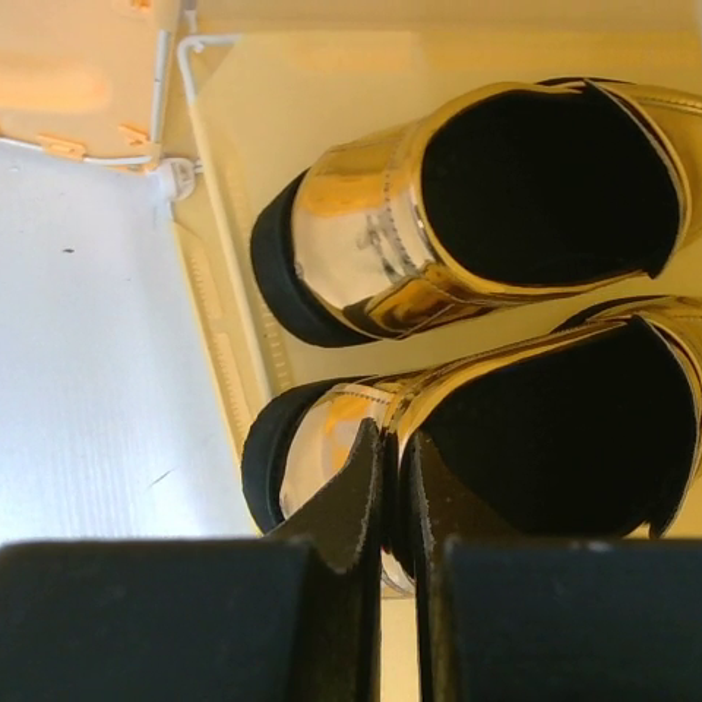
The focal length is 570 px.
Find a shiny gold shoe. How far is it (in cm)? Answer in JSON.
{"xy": [552, 189], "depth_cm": 18.6}
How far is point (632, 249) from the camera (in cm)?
20.8
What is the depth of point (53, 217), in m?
0.331
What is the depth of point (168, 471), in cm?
35.0
